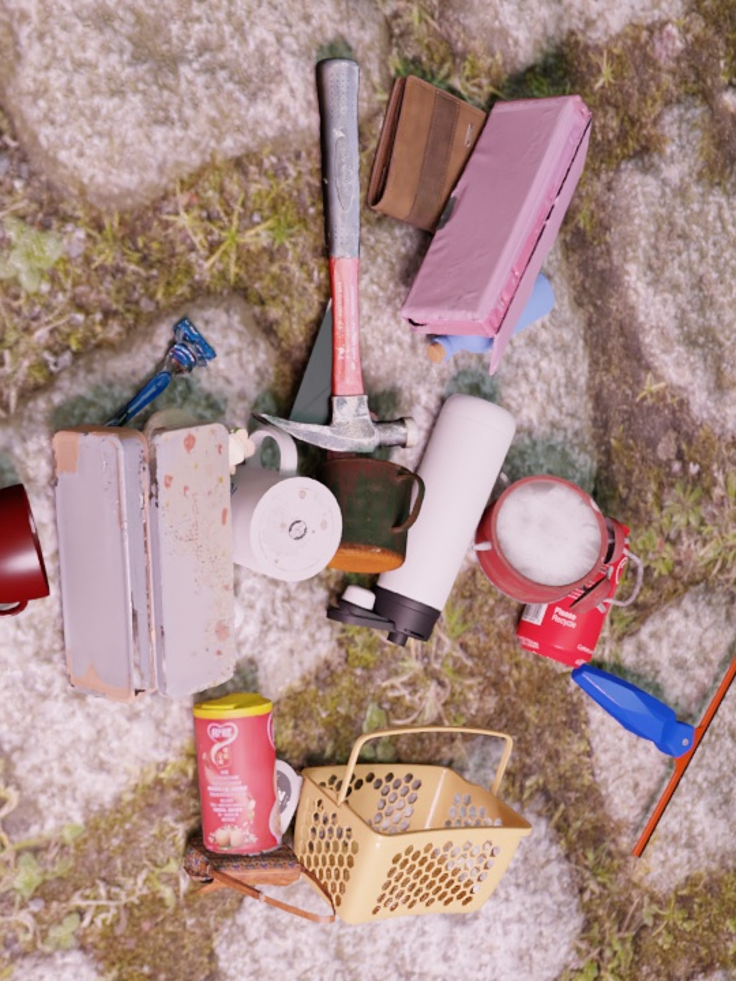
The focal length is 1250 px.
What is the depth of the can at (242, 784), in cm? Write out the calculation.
Opposite edges: (231, 694), (243, 855)
True size across the line of sight ≈ 13.6 cm
Size in pixels = √((243 - 231)² + (855 - 694)²) = 161 px
Depth = focal length · true size / size in pixels = 1250 · 13.6 / 161 = 105.6 cm
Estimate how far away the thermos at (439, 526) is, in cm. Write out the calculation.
Opposite edges: (501, 406), (376, 629)
True size across the line of sight ≈ 22.9 cm
Size in pixels = √((501 - 376)² + (629 - 406)²) = 256 px
Depth = focal length · true size / size in pixels = 1250 · 22.9 / 256 = 111.8 cm
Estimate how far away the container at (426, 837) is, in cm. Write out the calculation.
Opposite edges: (295, 825), (531, 825)
True size across the line of sight ≈ 20.8 cm
Size in pixels = 531 - 295 = 236 px
Depth = focal length · true size / size in pixels = 1250 · 20.8 / 236 = 110.2 cm
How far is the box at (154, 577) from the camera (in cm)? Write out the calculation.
Opposite edges: (155, 421), (168, 695)
True size across the line of sight ≈ 21.5 cm
Size in pixels = √((168 - 155)² + (695 - 421)²) = 274 px
Depth = focal length · true size / size in pixels = 1250 · 21.5 / 274 = 98.1 cm
